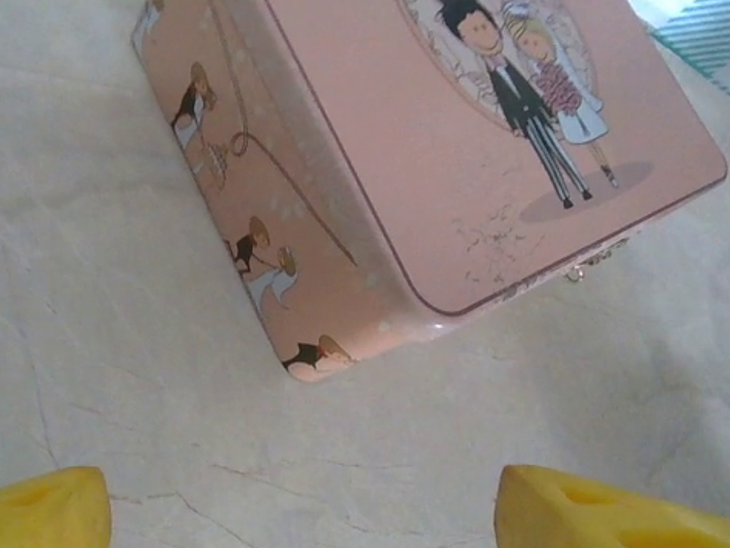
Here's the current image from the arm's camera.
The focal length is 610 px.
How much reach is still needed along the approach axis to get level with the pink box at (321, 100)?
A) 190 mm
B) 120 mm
B
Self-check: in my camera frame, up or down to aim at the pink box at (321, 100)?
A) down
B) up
B
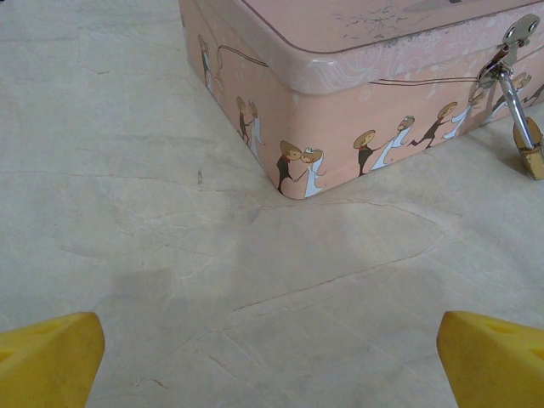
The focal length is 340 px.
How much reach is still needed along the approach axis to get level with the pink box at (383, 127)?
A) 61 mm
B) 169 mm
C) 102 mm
C
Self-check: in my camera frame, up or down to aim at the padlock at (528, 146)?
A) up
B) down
A
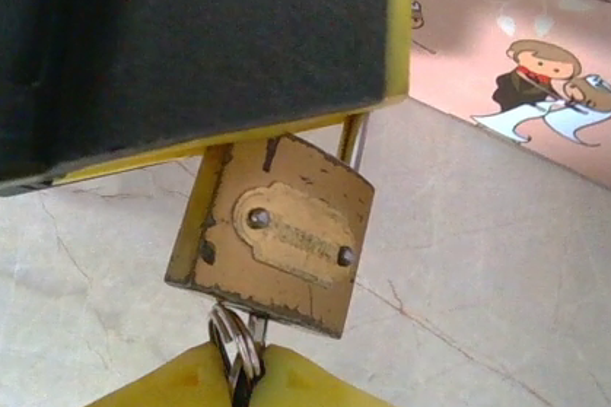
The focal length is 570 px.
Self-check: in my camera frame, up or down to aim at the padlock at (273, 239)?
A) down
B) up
B
